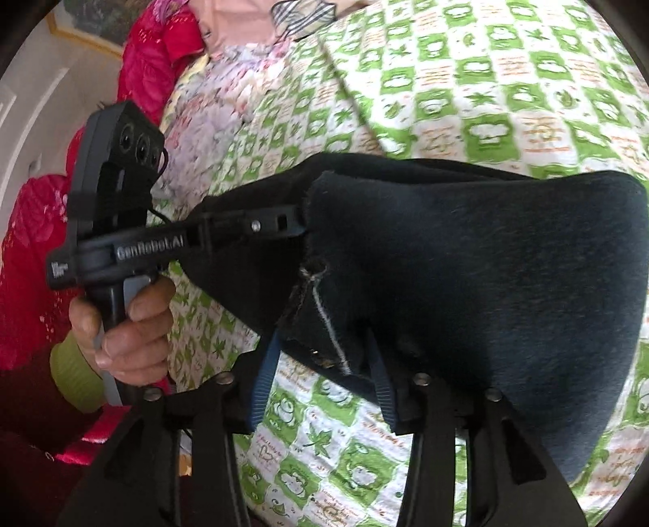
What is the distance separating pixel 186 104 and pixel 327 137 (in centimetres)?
46.2

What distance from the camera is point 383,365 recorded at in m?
0.09

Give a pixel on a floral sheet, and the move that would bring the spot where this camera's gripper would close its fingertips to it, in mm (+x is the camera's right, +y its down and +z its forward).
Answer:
[219,106], offset (-209, -364, 269)

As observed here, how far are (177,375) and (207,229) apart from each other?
35.6 cm

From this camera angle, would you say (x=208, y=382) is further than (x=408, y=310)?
No

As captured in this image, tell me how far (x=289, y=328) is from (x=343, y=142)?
7.39 inches

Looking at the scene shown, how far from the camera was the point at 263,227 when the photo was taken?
13.4 cm

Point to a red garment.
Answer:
(154,53)

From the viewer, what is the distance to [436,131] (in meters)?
0.15

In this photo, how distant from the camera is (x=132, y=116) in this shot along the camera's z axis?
9.8 centimetres

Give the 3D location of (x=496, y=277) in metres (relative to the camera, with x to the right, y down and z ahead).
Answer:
(0.070, 0.004, 0.082)

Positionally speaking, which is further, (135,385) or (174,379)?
(174,379)

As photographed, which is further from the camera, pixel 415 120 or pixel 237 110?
pixel 237 110

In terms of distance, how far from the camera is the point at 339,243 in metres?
0.13

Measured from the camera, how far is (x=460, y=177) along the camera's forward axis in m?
0.11

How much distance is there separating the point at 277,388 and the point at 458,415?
0.510 feet

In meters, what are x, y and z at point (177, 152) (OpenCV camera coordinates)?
(-0.306, -0.243, 0.423)

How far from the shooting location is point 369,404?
134 mm

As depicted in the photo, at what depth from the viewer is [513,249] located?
0.08 metres
